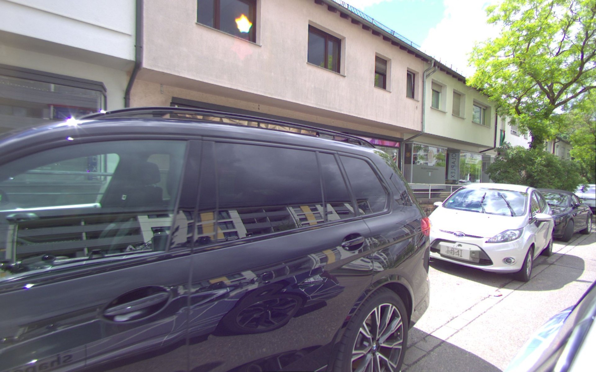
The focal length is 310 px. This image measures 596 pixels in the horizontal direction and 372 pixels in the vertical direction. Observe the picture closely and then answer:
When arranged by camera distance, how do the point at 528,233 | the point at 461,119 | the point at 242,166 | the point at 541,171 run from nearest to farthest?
the point at 242,166
the point at 528,233
the point at 541,171
the point at 461,119

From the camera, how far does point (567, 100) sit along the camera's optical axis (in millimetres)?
17359

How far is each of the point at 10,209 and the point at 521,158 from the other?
17.5 meters

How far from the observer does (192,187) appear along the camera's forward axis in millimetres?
1384

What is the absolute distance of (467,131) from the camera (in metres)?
17.5

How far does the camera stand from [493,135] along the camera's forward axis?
66.3ft

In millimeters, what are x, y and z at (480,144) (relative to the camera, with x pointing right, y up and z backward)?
(12477, 2470, -20619)

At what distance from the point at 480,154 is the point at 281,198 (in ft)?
74.9

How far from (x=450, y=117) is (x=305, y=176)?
16.4 m

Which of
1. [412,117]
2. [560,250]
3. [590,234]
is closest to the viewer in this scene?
[560,250]

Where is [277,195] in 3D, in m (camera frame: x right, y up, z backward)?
(-0.13, -0.10, -2.43)

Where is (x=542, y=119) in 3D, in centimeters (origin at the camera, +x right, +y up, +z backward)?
(1143, 277, -1415)

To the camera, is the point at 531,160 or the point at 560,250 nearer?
the point at 560,250

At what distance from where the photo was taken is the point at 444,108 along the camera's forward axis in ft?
51.9

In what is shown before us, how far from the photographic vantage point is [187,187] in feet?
4.59

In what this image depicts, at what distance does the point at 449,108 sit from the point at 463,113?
2232 millimetres

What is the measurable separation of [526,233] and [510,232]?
0.20 m

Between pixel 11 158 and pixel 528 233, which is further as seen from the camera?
pixel 528 233

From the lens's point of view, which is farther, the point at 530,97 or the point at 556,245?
the point at 530,97

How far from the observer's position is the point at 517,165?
14376 mm

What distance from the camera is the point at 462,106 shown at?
17.4 meters

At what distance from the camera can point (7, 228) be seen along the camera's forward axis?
2.10 m

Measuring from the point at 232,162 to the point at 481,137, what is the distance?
21.0m
